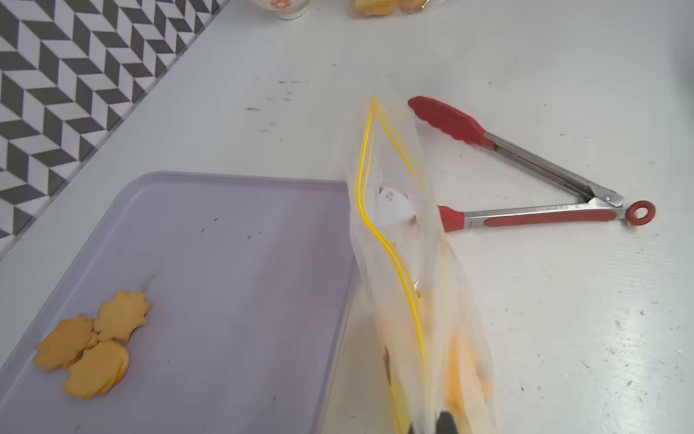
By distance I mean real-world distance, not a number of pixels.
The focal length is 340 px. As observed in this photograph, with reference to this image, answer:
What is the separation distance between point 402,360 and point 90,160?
19.27 inches

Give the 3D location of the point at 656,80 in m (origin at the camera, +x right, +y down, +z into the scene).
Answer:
(0.336, -0.140, 0.316)

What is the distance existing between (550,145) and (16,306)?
519 mm

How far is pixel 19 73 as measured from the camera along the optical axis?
437 millimetres

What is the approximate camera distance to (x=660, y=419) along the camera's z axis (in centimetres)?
18.8

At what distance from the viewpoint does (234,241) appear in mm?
347

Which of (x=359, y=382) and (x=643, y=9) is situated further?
(x=643, y=9)

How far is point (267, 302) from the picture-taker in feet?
1.005

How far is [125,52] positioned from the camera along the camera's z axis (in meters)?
0.518

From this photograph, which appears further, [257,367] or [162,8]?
[162,8]

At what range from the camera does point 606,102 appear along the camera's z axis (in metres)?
0.318

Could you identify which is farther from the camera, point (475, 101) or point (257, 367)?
point (475, 101)

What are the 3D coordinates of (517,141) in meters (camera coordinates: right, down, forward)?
(0.175, -0.072, 0.321)

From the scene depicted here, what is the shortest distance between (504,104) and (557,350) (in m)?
0.242

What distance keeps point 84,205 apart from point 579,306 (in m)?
0.492

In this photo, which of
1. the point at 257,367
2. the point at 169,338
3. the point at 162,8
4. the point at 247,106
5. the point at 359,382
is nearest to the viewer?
the point at 359,382

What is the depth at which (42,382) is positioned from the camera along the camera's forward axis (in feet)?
1.064

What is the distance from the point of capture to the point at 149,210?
0.396 m

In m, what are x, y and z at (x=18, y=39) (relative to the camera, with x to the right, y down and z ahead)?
(-0.336, -0.175, 0.432)

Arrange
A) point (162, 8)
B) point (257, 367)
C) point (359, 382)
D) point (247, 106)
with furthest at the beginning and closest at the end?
point (162, 8)
point (247, 106)
point (257, 367)
point (359, 382)

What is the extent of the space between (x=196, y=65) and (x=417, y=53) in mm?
304

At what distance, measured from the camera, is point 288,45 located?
499 mm

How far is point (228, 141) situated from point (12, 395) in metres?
0.269
